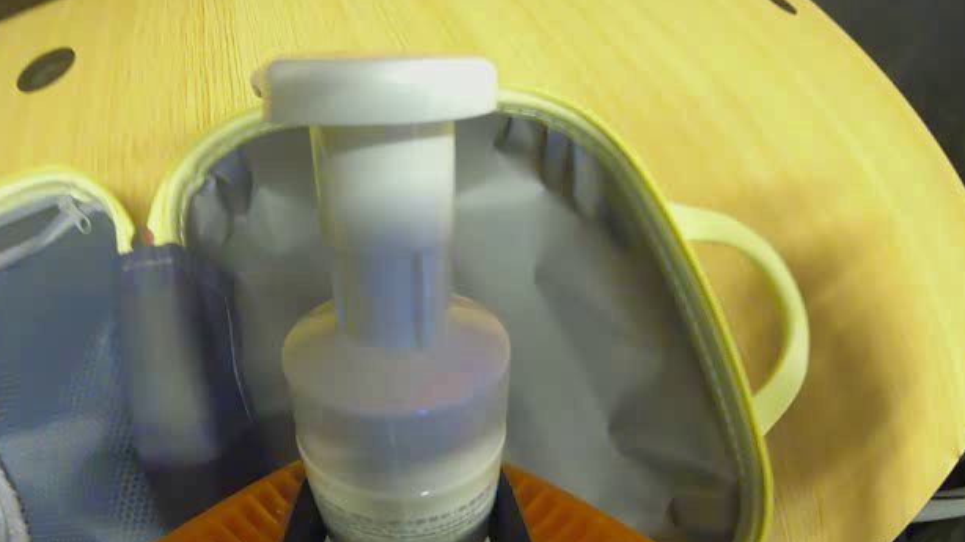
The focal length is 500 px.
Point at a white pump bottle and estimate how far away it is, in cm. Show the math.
Location: (399, 351)
Edges: (284, 346), (504, 334)
Size in the image = sqrt((504 - 284)^2 + (346 - 334)^2) = 220 px
Physical size: about 4.5 cm
Distance = focal length * physical size / size in the image = 500 * 4.5 / 220 = 10.2 cm
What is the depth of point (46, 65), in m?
0.317
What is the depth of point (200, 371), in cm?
17.6
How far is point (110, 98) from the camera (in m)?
0.306
